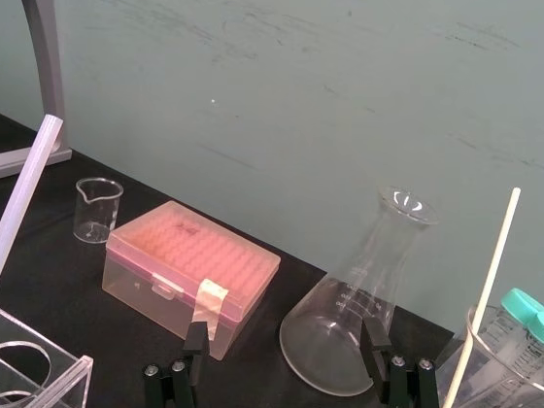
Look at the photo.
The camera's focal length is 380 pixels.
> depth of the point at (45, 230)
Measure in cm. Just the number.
33.5
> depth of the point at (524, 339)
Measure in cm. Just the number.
25.9
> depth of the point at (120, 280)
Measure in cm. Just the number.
28.7
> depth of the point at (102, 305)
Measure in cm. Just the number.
28.6
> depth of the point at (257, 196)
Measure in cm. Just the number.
72.1
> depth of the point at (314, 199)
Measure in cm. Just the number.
68.7
